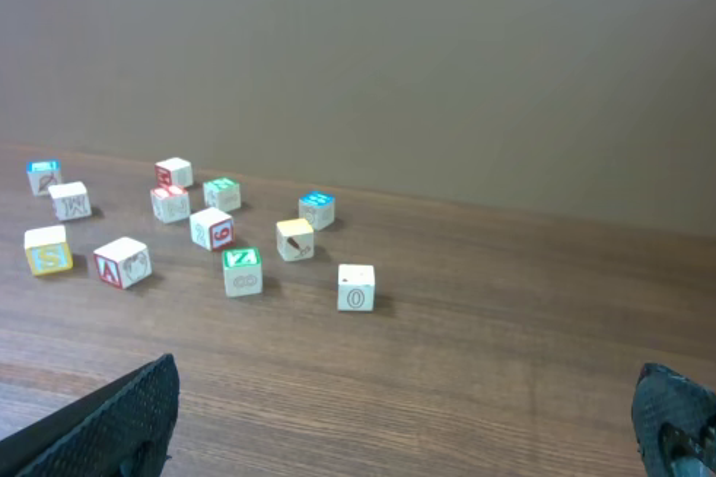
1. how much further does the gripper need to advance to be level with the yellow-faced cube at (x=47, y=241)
0.284 m
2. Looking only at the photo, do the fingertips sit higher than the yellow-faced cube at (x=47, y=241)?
no
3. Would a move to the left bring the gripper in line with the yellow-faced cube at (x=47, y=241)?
yes
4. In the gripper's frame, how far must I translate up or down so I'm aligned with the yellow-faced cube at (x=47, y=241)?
0.119 m down
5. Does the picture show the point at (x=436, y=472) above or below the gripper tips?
below
